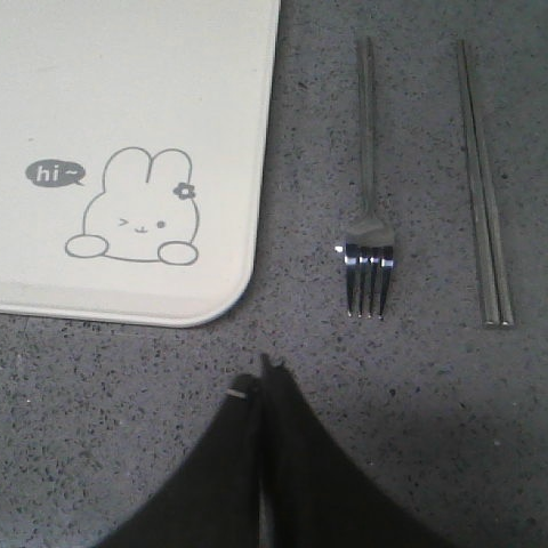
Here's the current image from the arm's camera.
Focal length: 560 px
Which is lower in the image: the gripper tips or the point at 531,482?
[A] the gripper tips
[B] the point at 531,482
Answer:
B
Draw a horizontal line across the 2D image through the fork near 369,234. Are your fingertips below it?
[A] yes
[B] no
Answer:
A
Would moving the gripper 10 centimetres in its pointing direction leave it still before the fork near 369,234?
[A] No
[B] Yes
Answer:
B
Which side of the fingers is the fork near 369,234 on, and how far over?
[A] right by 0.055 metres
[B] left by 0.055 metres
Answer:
A
